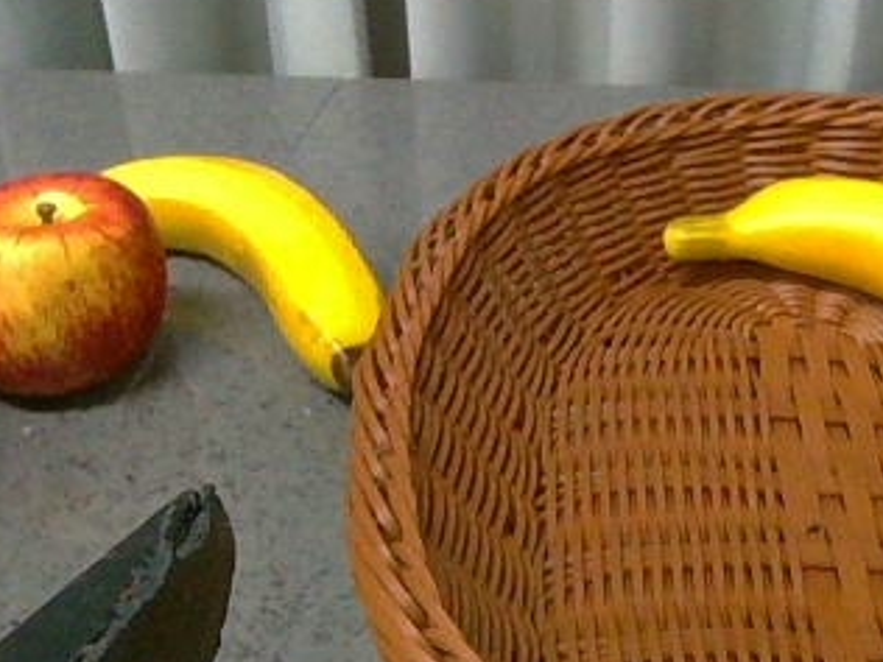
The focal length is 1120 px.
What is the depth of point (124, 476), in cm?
33.9
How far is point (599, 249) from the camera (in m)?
0.40
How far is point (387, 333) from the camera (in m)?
0.30
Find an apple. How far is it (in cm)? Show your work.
Pixel: (48, 261)
Opposite edges: (48, 174), (48, 395)
Size in pixels = 395 - 174 = 221 px
Physical size ≈ 7.3 cm
Distance from the camera = focal length · physical size / size in pixels = 1120 · 7.3 / 221 = 37.0 cm
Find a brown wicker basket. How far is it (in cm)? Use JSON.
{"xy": [688, 624], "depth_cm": 27.9}
